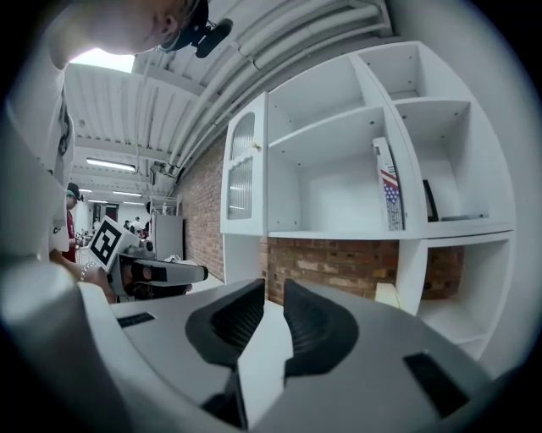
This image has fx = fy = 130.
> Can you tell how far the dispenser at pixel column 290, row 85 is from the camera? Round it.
I'd need a view that shows the dispenser, and this one doesn't.
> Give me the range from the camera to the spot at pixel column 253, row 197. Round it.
Approximately 44 centimeters.
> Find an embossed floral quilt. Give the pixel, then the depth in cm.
I can't tell, because I don't see any embossed floral quilt.
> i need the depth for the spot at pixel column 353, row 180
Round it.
Its depth is about 45 centimeters.
